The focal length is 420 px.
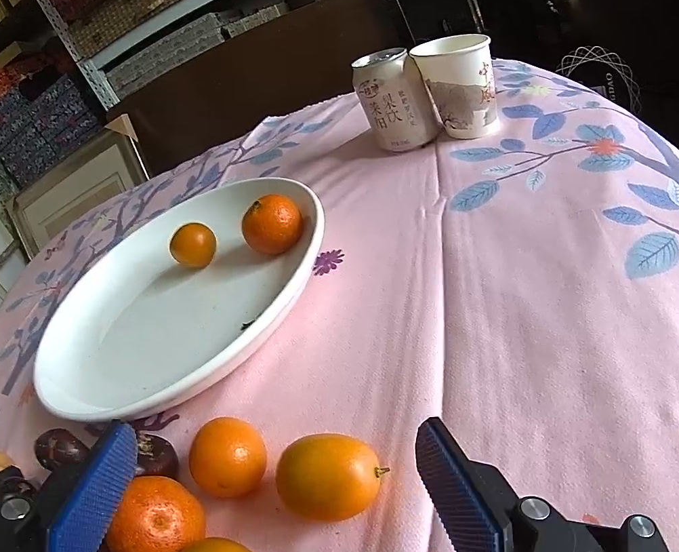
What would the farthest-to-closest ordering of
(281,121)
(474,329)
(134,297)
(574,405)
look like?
1. (281,121)
2. (134,297)
3. (474,329)
4. (574,405)

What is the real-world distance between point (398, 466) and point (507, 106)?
0.350 m

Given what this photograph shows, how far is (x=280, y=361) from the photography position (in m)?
0.230

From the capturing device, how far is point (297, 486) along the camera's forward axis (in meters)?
0.138

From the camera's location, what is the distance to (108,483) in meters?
0.081

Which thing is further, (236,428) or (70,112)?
(70,112)

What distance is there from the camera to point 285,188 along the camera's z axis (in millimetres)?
331

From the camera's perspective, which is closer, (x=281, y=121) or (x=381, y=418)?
(x=381, y=418)

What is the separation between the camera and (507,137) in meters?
0.322

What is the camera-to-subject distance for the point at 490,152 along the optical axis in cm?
31.4

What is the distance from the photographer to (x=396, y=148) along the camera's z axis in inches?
14.91

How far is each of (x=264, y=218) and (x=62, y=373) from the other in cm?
19.6

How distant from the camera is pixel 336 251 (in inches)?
11.53

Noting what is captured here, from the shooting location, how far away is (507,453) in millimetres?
143

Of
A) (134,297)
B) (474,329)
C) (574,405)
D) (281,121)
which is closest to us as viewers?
(574,405)

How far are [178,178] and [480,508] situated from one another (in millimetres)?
579

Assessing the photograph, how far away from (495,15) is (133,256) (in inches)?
92.15

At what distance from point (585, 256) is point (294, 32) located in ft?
3.442

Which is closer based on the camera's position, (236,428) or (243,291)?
(236,428)

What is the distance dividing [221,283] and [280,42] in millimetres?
953

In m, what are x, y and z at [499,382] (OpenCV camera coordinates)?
(0.071, 0.044, 0.169)

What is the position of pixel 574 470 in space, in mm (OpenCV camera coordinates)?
(91, 68, 126)

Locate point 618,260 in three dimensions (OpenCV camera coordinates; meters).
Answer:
(0.148, -0.012, 0.185)
